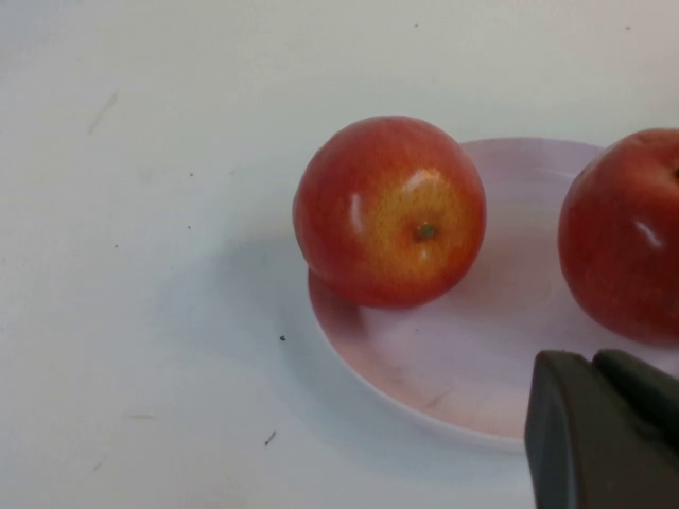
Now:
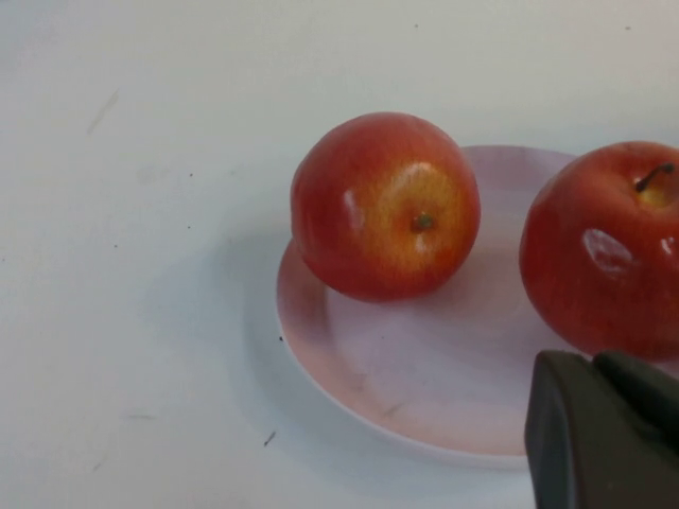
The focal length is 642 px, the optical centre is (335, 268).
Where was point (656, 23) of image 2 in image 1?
[657, 22]
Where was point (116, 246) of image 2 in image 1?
[117, 249]
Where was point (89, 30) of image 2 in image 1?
[87, 28]
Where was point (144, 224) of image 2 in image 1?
[145, 226]
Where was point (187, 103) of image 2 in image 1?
[186, 103]
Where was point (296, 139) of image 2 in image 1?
[297, 140]
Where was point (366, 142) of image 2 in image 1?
[370, 150]
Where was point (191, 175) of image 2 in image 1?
[192, 177]
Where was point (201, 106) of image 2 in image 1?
[200, 106]
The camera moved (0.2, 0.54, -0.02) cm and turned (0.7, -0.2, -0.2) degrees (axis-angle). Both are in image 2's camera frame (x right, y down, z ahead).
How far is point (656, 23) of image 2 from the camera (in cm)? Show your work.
Same point in image 1: (657, 22)
Lens distortion: small
With the camera's turn undone = (657, 22) rotated by (-0.7, 0.2, 0.2) degrees = (659, 32)
Disparity in y = 32 - 23 = 9 px, too small to triangulate
Depth ≈ 45.6 cm
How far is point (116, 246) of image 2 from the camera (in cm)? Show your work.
Same point in image 1: (117, 249)
Lens distortion: small
With the camera's turn undone = (117, 249) rotated by (-0.7, 0.2, 0.2) degrees = (120, 256)
Disparity in y = 256 - 246 = 10 px
Pixels from centre = 256 - 268 = -12 px
Depth = (focal length * move down - pixels from centre * move ahead) / disparity = (642 * 0.54 - (-12) * (-0.02)) / 10 = (346.68 - 0.24) / 10 = 346.44 / 10 = 34.6 cm
